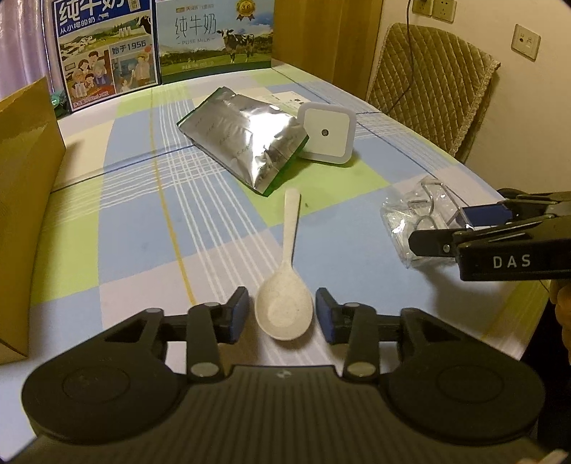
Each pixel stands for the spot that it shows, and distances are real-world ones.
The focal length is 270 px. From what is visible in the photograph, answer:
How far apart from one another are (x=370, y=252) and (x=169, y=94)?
1.534 feet

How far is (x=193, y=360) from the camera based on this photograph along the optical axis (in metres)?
0.064

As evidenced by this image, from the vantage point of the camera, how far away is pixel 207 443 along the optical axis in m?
0.037

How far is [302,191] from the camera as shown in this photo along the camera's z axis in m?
0.253

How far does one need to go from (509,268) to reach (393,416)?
98 millimetres

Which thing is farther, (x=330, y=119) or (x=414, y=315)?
(x=330, y=119)

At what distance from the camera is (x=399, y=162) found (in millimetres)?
309

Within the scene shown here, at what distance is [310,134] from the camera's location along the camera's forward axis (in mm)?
277

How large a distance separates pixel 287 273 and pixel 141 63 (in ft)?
1.824

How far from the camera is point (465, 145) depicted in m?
0.688

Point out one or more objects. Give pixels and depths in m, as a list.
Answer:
- spoon (286,286): 0.159 m

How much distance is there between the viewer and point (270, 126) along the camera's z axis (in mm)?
251

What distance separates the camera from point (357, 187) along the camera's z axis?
0.869 feet

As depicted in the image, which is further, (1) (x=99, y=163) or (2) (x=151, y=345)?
(1) (x=99, y=163)

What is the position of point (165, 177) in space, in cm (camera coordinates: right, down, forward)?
(-12.7, -5.8, 25.9)

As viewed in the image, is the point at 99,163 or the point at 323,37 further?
the point at 323,37

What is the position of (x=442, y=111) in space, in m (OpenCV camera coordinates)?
(0.485, -0.367, 0.659)

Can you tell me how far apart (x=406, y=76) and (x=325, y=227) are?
80.8 cm
